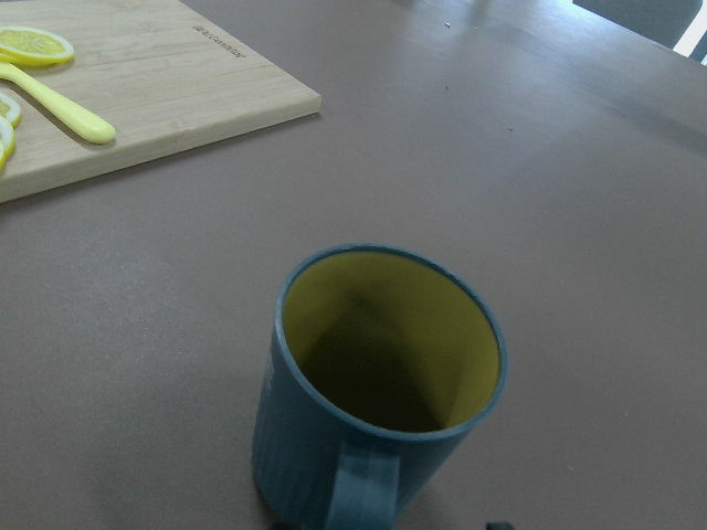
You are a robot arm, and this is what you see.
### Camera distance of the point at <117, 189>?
13.1 in

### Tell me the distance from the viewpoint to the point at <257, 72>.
18.4 in

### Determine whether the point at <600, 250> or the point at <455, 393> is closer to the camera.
The point at <455, 393>

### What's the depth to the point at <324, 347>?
9.0 in

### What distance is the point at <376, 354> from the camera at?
9.1 in

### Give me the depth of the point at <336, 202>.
15.1 in

